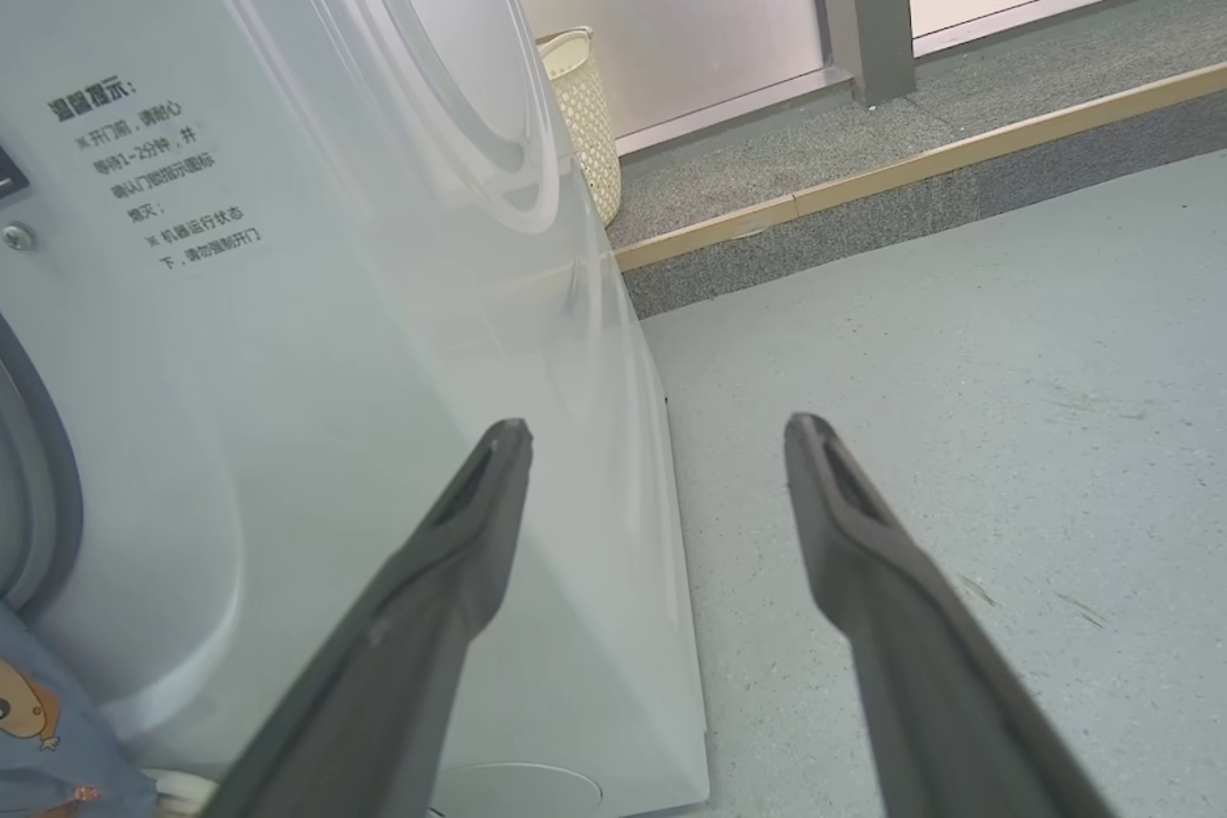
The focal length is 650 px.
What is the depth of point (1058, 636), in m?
0.433
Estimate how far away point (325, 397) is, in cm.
20.3
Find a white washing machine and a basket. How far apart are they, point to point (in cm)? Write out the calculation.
White washing machine: pixel (209, 219), depth: about 17.0 cm
Basket: pixel (564, 49), depth: about 77.6 cm
Offset in the image plane: about 32.5 cm
Depth offset = 77.6 - 17.0 = 60.6 cm
Total distance = sqrt(offset in the image plane^2 + depth offset^2) = sqrt(32.5^2 + 60.6^2) = 68.8 cm
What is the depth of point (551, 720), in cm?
31.5
